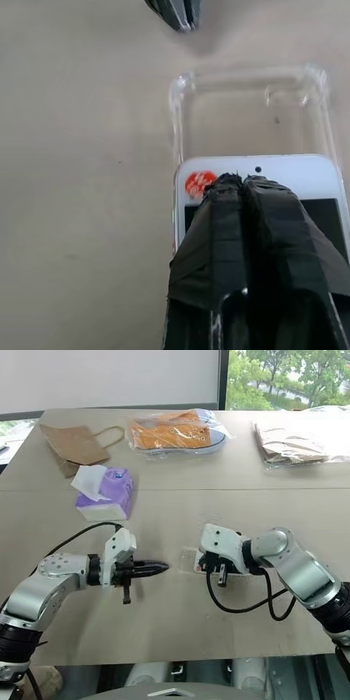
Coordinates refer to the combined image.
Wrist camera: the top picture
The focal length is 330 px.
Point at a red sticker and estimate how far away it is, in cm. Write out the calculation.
Pixel: (199, 182)
Edge pixels: (188, 194), (208, 170)
Size in pixels = sqrt((208 - 188)^2 + (194 - 170)^2) = 31 px
Physical size: about 1.0 cm
Distance from the camera = focal length * physical size / size in pixels = 330 * 1.0 / 31 = 10.6 cm
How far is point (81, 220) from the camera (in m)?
0.115
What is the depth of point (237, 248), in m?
0.062
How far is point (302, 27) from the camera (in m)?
0.135
